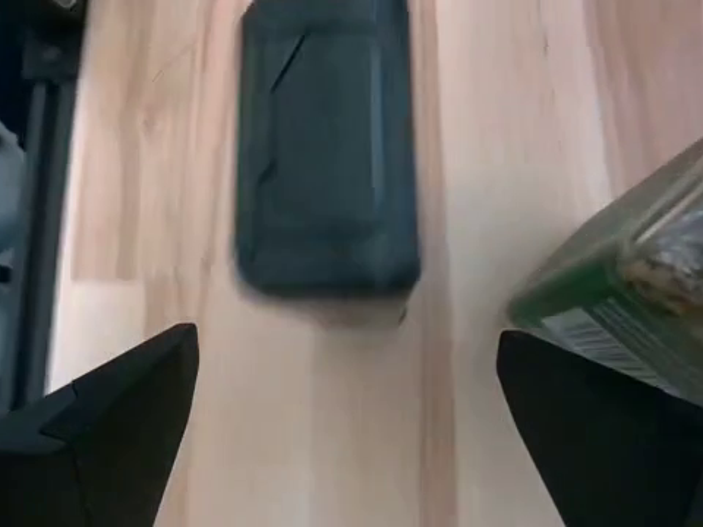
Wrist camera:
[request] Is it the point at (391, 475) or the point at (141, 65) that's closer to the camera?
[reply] Between the point at (391, 475) and the point at (141, 65), the one more in the foreground is the point at (391, 475).
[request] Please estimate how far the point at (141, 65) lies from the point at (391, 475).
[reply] The point at (141, 65) and the point at (391, 475) are 174 mm apart.
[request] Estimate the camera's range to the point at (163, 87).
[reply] The point at (163, 87) appears at a camera distance of 176 mm.
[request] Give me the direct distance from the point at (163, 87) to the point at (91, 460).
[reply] A straight line from the point at (163, 87) to the point at (91, 460) would be 155 mm long.
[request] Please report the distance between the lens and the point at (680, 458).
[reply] The distance between the lens and the point at (680, 458) is 66 mm.
